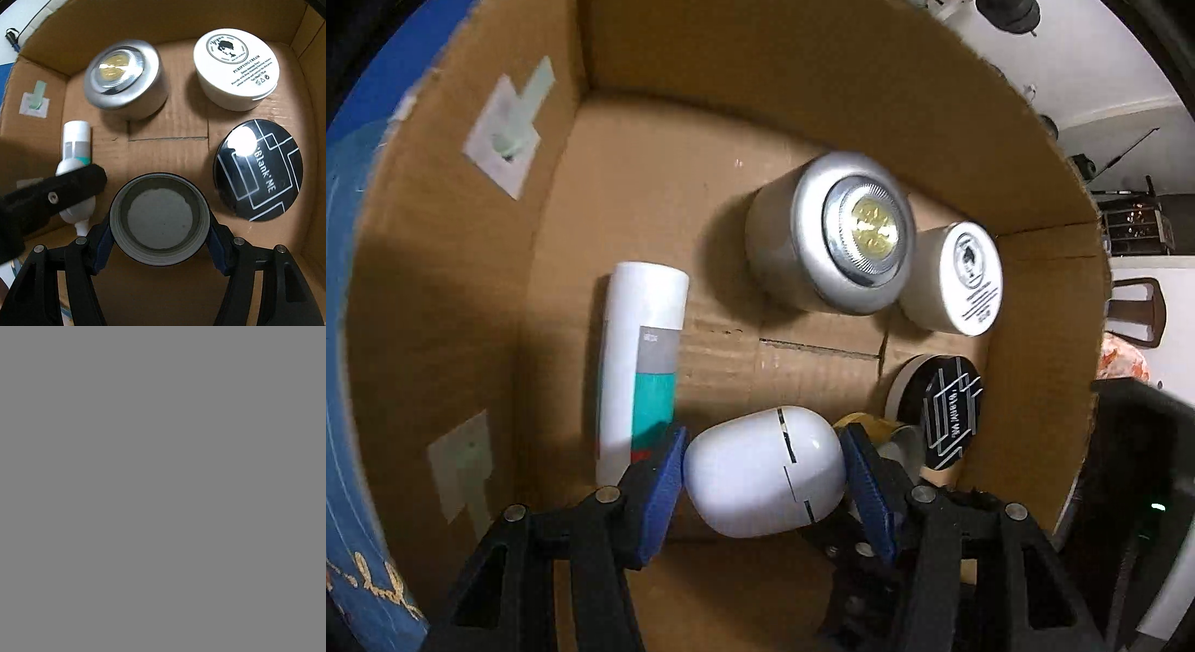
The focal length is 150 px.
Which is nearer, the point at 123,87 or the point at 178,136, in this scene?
the point at 123,87

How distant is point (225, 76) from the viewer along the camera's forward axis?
0.097m

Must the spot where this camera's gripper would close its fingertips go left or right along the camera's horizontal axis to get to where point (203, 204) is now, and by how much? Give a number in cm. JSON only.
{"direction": "right", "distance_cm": 2.3}

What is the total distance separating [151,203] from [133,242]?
0.028 meters

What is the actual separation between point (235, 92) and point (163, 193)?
0.088m

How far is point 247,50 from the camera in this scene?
8.9 cm

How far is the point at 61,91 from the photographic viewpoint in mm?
175

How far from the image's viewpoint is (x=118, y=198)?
0.289 ft

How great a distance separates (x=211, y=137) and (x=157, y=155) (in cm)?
5.1

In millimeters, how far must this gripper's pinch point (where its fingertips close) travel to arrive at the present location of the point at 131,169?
52

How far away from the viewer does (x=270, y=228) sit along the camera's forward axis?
107 mm

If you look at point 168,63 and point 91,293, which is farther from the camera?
point 168,63

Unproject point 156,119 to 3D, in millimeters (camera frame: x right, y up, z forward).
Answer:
(-6, 41, 141)

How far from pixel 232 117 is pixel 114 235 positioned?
0.417 feet

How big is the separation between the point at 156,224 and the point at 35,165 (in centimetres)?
17.4

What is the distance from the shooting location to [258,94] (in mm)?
91

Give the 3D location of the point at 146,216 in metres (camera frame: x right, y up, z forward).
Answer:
(-0.010, -0.032, 0.087)

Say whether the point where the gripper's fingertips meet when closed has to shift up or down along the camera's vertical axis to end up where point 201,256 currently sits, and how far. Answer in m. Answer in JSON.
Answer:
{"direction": "down", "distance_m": 0.046}

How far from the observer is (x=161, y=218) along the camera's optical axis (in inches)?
3.40

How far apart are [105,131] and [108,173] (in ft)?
0.156

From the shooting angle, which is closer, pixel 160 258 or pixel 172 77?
pixel 160 258

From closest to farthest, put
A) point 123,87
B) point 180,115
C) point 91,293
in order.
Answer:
point 91,293 → point 123,87 → point 180,115

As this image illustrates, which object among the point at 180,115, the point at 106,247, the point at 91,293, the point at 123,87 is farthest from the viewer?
the point at 180,115

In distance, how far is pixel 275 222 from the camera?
0.345 ft

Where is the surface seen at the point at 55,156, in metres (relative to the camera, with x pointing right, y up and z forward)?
(-0.150, 0.011, 0.178)

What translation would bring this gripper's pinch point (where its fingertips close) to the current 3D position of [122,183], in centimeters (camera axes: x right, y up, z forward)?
(-4.0, 2.1, 2.6)

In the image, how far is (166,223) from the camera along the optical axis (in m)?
0.086
